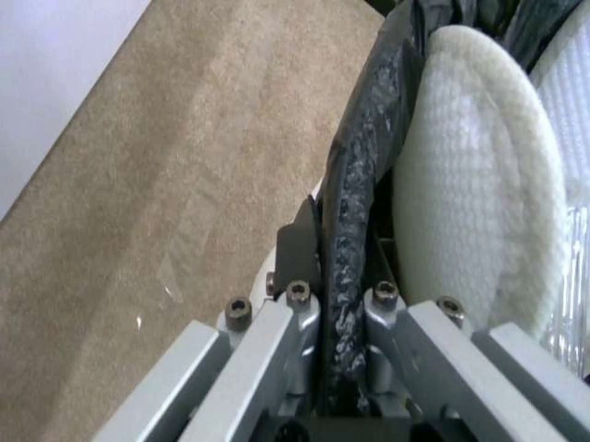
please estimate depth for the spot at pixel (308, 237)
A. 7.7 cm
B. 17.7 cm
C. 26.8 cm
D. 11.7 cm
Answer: D
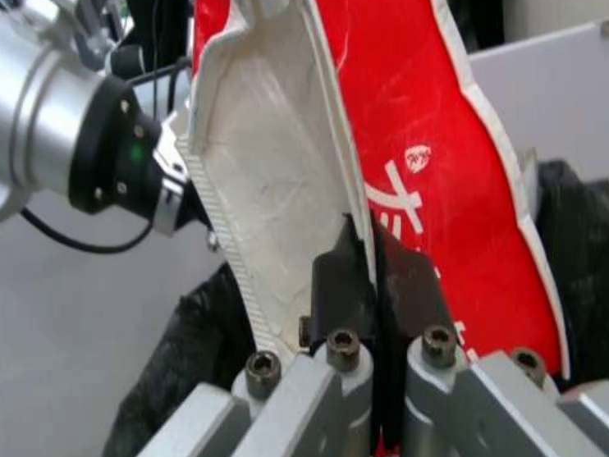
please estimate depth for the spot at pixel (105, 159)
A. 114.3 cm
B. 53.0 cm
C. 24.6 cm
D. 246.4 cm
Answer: C
